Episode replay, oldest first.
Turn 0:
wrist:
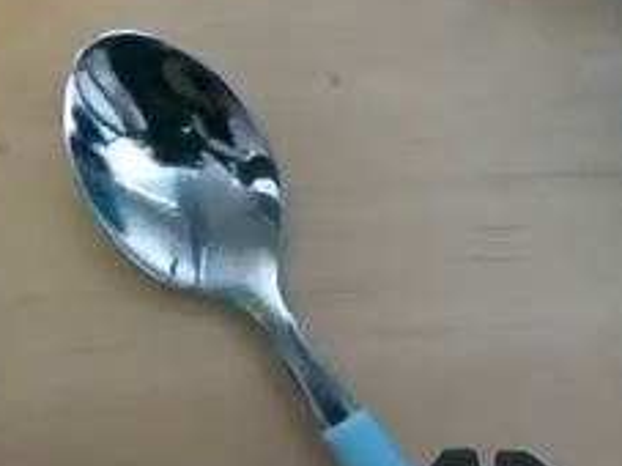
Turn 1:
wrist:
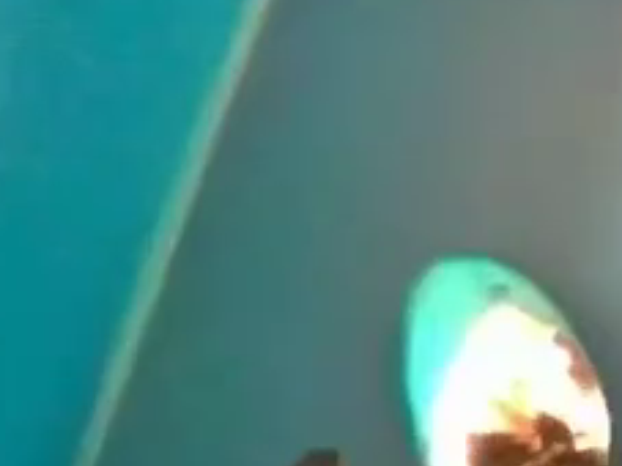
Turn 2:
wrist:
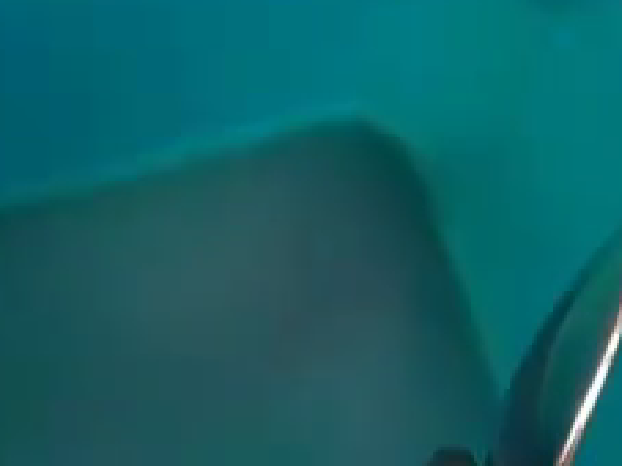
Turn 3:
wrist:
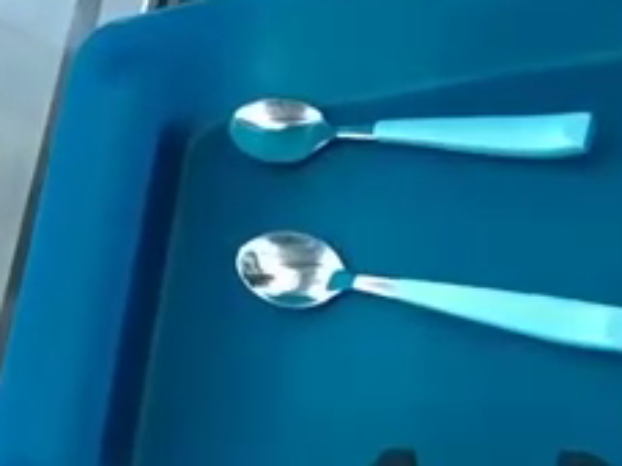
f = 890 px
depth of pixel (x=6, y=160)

In this image, the depth of pixel (x=6, y=160) is roughly 191 centimetres.

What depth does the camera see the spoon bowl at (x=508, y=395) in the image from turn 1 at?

The depth of the spoon bowl at (x=508, y=395) in the image from turn 1 is 11 centimetres.

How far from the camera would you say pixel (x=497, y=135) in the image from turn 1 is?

The picture puts pixel (x=497, y=135) in the image from turn 1 at a depth of 13 centimetres.

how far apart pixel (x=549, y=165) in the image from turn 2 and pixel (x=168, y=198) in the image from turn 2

The direct distance between pixel (x=549, y=165) in the image from turn 2 and pixel (x=168, y=198) in the image from turn 2 works out to 6 centimetres.

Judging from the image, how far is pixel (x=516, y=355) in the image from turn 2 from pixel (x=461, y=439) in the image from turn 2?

Pixel (x=516, y=355) in the image from turn 2 and pixel (x=461, y=439) in the image from turn 2 sit about 2 centimetres from each other.

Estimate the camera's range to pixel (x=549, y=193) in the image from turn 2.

From the lens, pixel (x=549, y=193) in the image from turn 2 is about 14 centimetres away.

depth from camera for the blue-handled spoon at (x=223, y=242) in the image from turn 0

The estimated depth of the blue-handled spoon at (x=223, y=242) in the image from turn 0 from the camera is 14 centimetres.

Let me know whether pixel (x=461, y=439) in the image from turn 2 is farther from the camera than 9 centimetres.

Yes.

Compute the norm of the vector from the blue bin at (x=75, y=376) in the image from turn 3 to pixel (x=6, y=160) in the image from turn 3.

Measured point to point, the blue bin at (x=75, y=376) in the image from turn 3 and pixel (x=6, y=160) in the image from turn 3 are 166 centimetres apart.

